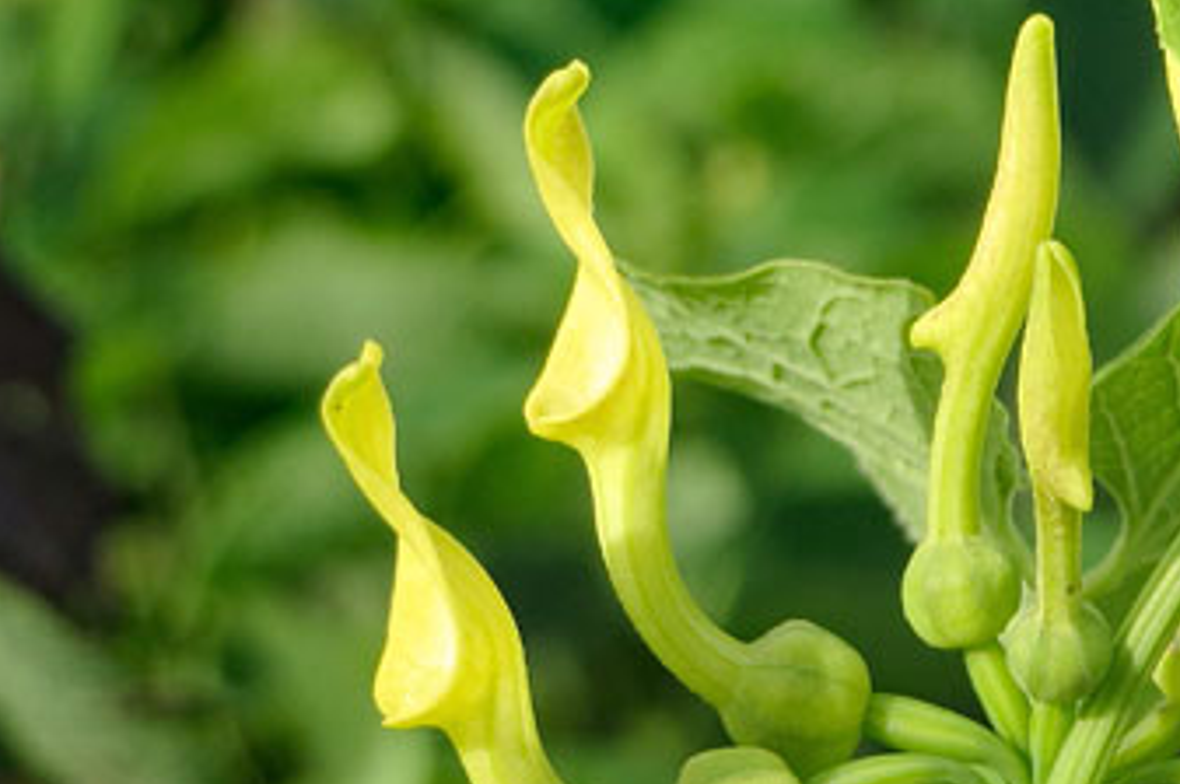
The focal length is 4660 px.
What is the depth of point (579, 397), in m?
0.176
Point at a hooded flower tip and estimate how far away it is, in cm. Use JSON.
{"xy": [425, 575], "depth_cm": 17.2}
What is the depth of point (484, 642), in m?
0.173
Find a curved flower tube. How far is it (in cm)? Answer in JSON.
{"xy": [635, 474], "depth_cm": 17.9}
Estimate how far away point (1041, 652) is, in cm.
17.7
